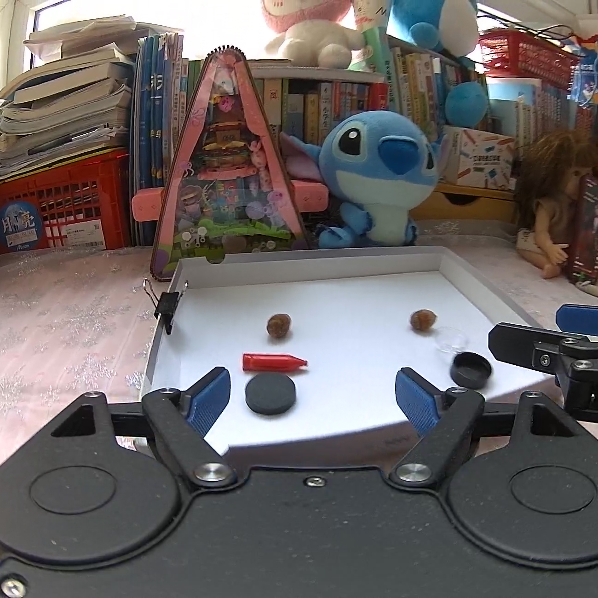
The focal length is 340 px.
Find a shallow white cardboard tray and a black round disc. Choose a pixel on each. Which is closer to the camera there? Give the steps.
Shallow white cardboard tray: pixel (349, 301), depth ≈ 32.8 cm
Black round disc: pixel (270, 391), depth ≈ 21.3 cm
Depths: 21.3 < 32.8
Answer: black round disc
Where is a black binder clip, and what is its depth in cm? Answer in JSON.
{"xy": [165, 304], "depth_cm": 24.8}
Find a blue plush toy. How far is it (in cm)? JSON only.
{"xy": [377, 163], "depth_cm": 34.7}
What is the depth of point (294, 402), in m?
0.214
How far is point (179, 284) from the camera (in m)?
0.303
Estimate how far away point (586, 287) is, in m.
0.386
